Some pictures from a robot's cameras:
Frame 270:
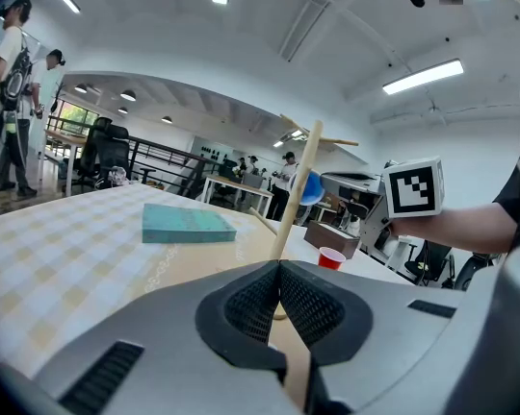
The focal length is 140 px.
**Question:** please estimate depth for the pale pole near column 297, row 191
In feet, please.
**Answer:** Approx. 0.8 feet.

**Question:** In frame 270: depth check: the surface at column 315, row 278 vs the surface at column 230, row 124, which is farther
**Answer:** The surface at column 230, row 124.

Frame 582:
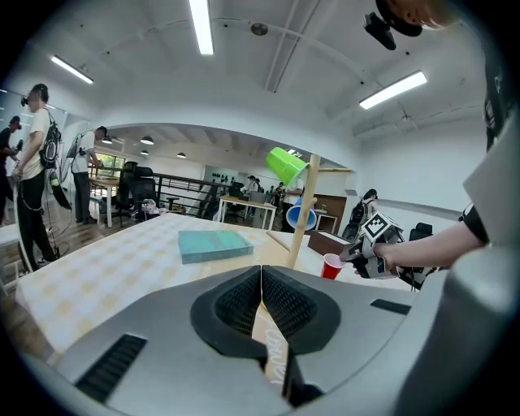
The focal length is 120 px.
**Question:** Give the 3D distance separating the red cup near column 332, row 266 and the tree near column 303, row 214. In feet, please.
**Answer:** Approx. 0.7 feet.

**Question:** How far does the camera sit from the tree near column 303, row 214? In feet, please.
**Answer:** Approx. 0.8 feet.

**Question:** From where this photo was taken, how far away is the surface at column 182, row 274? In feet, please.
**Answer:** Approx. 0.9 feet.

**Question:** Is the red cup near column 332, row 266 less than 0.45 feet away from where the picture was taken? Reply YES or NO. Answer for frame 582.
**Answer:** NO.

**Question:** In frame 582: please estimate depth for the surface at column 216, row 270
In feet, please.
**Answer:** Approx. 1.0 feet.

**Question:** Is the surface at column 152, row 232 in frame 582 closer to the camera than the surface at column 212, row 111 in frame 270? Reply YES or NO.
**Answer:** YES.

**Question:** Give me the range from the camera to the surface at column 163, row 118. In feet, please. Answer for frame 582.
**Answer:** Approx. 7.0 feet.

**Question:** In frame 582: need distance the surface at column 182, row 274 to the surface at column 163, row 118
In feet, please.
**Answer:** Approx. 11.9 feet.

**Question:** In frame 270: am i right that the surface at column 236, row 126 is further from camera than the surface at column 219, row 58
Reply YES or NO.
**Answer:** YES.

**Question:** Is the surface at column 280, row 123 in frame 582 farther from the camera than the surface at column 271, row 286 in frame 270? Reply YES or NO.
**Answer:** YES.

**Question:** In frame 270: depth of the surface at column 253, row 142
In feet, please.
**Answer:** Approx. 16.2 feet.

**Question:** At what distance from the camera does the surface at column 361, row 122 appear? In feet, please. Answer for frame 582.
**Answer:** Approx. 8.0 feet.

